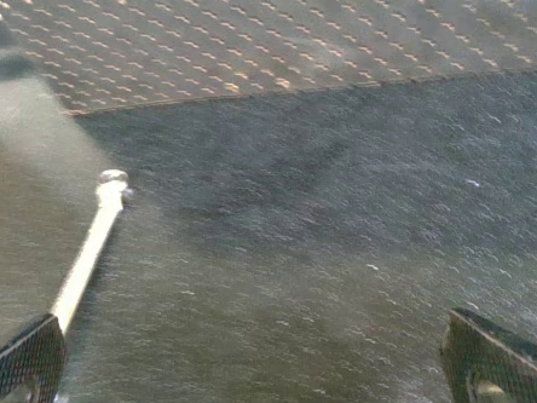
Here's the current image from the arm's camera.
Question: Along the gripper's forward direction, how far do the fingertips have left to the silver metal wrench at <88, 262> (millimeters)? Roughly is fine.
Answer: 190

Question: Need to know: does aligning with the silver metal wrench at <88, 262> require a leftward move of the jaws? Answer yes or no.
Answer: yes

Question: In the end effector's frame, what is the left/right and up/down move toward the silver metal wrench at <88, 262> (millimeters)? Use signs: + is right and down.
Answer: (-143, 126)

